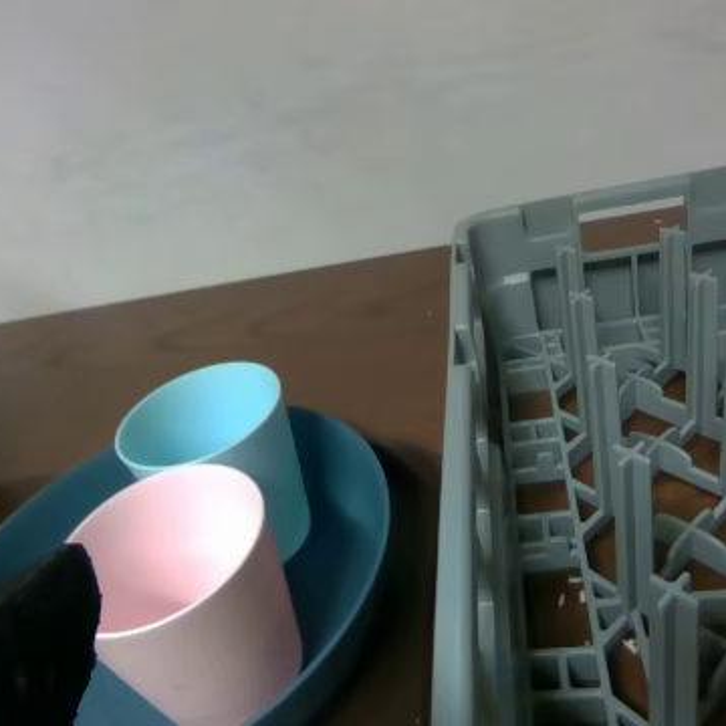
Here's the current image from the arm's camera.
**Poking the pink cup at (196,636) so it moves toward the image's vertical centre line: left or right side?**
Left

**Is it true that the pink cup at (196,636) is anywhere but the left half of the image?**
No

